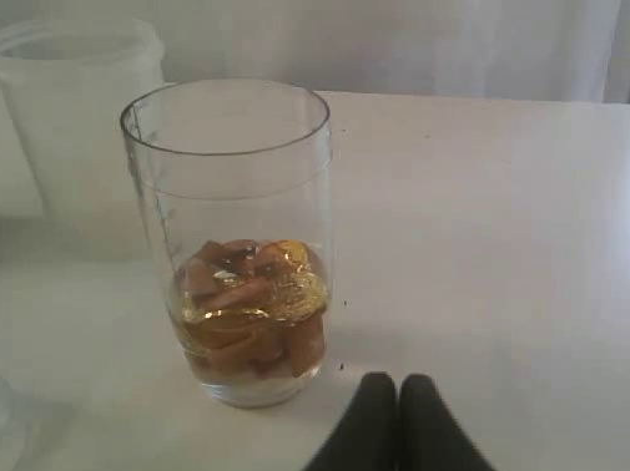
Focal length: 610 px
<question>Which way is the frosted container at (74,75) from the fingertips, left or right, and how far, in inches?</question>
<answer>7.1in left to line up with the frosted container at (74,75).</answer>
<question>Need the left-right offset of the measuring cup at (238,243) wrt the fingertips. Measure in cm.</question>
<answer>6.5cm left.</answer>
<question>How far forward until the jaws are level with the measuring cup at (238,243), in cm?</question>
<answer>15.2cm more.</answer>
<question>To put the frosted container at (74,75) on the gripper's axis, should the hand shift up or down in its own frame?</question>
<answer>In gripper coordinates, the vertical direction toward the frosted container at (74,75) is up.</answer>
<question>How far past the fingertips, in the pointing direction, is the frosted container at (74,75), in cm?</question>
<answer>About 27.6cm, forward only.</answer>
